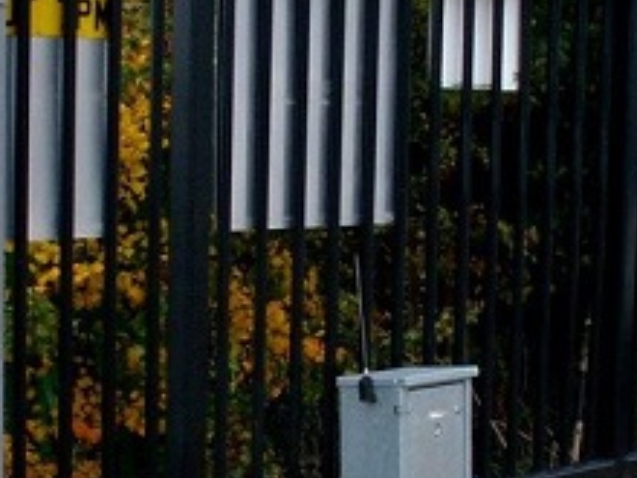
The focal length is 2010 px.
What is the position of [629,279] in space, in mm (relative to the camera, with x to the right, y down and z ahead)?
(979, 128, 6338)

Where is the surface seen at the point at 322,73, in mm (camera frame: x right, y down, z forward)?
(11, -437, 5344)

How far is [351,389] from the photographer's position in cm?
524

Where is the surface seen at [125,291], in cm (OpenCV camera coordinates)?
(-56, 15, 583)

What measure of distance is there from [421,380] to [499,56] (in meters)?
1.09

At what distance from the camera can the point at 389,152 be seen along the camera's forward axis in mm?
5610

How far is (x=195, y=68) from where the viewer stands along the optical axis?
16.0 feet

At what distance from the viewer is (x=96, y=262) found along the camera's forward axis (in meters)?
5.96

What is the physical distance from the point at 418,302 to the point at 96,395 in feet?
3.98

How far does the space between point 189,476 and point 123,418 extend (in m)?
0.87

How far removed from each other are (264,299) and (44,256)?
98 cm

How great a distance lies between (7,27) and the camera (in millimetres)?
4449

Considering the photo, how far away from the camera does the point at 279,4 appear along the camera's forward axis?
5164 mm

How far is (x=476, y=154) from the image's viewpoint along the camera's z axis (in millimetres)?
7009

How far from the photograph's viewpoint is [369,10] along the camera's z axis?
5376 millimetres

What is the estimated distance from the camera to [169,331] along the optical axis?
16.2 ft
